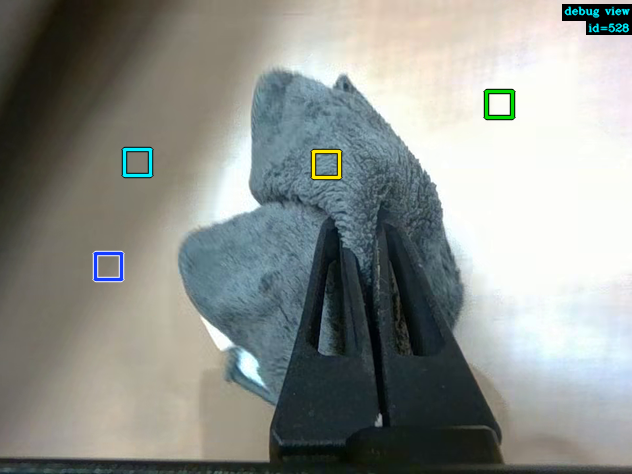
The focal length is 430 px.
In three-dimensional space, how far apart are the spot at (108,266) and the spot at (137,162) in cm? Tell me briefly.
Just about 5.1 cm.
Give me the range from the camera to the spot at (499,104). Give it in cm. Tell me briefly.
I'd estimate 17.3 cm.
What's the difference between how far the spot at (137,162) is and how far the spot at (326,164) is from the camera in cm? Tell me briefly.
I'd say 6.7 cm.
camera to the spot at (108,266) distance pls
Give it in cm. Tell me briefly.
Estimated at 19.7 cm.
